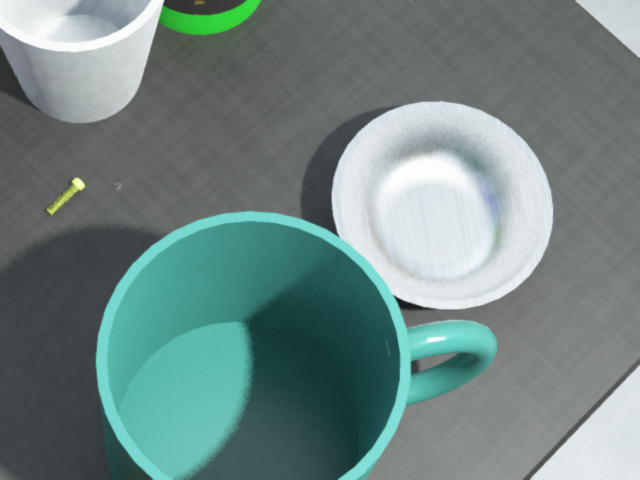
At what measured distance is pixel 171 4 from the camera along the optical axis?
57.2 centimetres

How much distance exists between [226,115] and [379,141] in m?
0.06

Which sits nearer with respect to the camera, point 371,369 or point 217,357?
point 371,369

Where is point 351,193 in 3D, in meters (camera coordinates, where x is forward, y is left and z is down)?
(0.557, -0.011, -0.017)

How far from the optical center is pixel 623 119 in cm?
59.5

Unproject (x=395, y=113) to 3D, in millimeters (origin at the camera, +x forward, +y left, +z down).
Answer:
(559, -27, -46)

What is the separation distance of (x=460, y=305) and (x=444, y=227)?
0.04 m

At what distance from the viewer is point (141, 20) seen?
1.654 ft

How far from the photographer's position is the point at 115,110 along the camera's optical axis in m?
0.57

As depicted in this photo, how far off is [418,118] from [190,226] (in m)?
0.14

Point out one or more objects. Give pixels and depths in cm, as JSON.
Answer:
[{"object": "bowl", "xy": [443, 204], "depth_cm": 57.1}]

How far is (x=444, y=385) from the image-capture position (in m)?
0.51

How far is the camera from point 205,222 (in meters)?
0.45

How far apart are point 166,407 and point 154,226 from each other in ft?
0.23

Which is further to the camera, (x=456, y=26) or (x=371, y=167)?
(x=456, y=26)

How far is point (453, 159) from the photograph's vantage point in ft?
1.88

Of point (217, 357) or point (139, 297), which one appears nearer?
point (139, 297)

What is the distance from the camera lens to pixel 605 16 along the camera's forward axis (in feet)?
5.42
